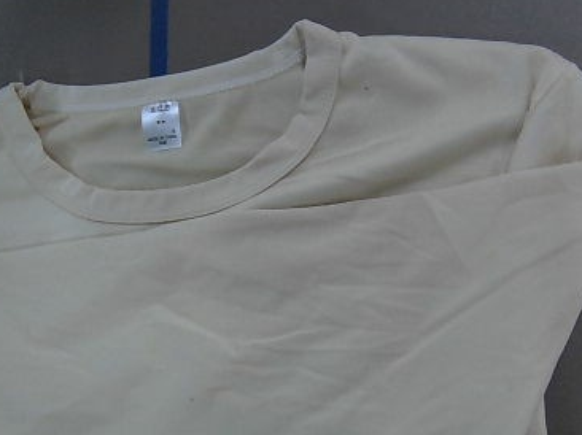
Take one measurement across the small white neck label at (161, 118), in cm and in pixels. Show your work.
Physical size ~ 2.6 cm
Edge pixels: (161, 100), (161, 148)
Apparent size = 148 - 100 = 48 px
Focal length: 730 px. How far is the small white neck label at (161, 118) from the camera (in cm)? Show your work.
Distance from the camera = focal length * physical size / apparent size = 730 * 2.6 / 48 = 39.5 cm
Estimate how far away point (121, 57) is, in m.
0.405
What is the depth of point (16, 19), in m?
0.423
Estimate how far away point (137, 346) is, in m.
0.374
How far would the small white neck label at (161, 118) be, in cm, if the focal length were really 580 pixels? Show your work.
Distance from the camera = focal length * physical size / apparent size = 580 * 2.6 / 48 = 31.4 cm
